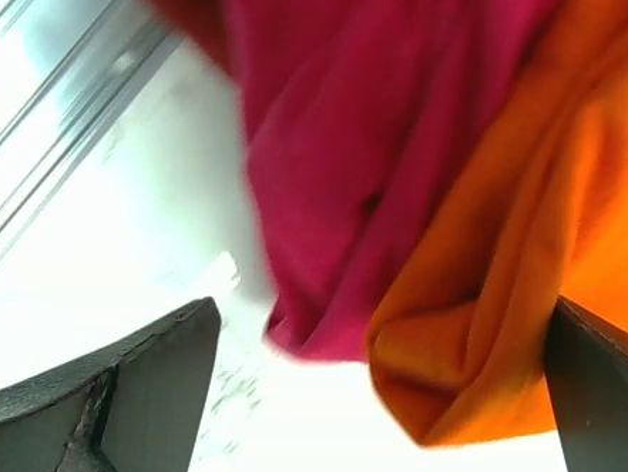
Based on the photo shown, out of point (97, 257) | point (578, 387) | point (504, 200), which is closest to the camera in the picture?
point (578, 387)

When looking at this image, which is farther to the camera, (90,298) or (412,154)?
(90,298)

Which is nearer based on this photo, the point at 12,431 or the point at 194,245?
the point at 12,431

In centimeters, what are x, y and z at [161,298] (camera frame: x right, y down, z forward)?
(-6.0, 2.5, 23.0)

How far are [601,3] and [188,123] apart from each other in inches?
5.59

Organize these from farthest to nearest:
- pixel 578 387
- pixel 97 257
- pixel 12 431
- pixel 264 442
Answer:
pixel 264 442 → pixel 97 257 → pixel 578 387 → pixel 12 431

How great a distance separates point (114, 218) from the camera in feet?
0.70

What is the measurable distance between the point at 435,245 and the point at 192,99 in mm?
111

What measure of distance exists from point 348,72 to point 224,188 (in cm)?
9.3

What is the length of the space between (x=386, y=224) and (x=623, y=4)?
7.9cm

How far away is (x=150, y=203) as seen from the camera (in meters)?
0.21

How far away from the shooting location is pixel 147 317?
231 millimetres

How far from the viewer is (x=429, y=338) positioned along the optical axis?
14.3 centimetres

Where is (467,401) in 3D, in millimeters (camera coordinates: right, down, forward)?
(38, 41, 134)

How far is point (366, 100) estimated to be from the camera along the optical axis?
0.476ft

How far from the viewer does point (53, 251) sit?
8.27 inches

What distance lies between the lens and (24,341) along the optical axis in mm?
218

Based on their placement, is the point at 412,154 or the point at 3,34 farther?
the point at 3,34

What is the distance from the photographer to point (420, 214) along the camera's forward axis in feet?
0.48

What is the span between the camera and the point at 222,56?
0.605 ft

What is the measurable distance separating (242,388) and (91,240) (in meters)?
0.10

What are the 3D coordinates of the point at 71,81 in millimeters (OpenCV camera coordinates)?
(-79, -50, 193)

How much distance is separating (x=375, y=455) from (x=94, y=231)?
0.19m
